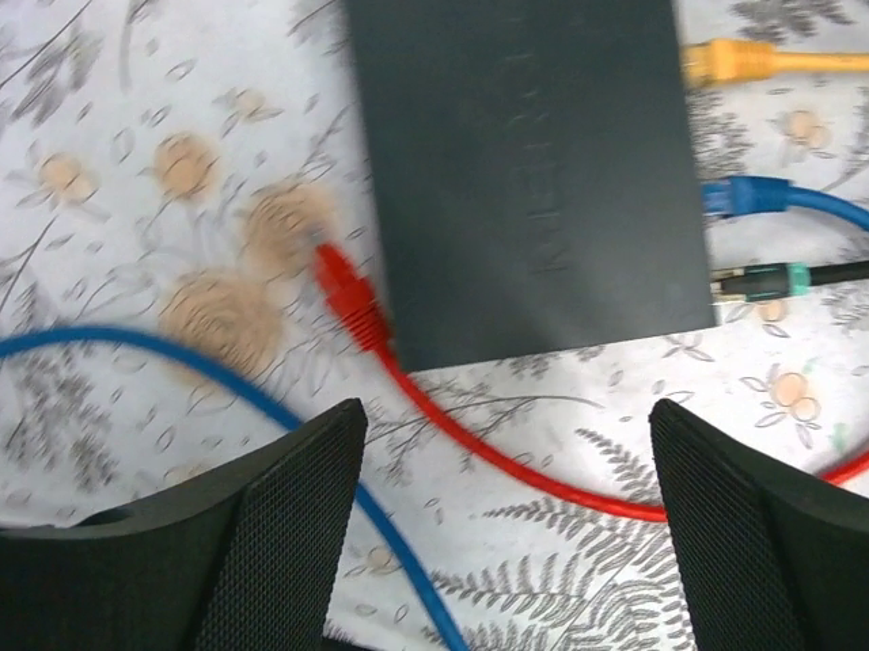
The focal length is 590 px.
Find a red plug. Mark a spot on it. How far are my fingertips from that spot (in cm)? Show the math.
Where the fingertips would meet: at (510, 405), depth ≈ 14.9 cm
Red plug: at (349, 297), depth ≈ 18.8 cm
Ahead = object depth - fingertip depth = 18.8 - 14.9 = 3.9 cm
Right of the fingertips ≈ -5.2 cm
Down from the fingertips ≈ -3.0 cm
Straight-line distance = sqrt(ahead^2 + right^2 + down^2) = sqrt(3.9^2 + (-5.2)^2 + (-3.0)^2) = 7.2 cm
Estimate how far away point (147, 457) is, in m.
0.193
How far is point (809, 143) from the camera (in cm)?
20.7
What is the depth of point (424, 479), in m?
0.200
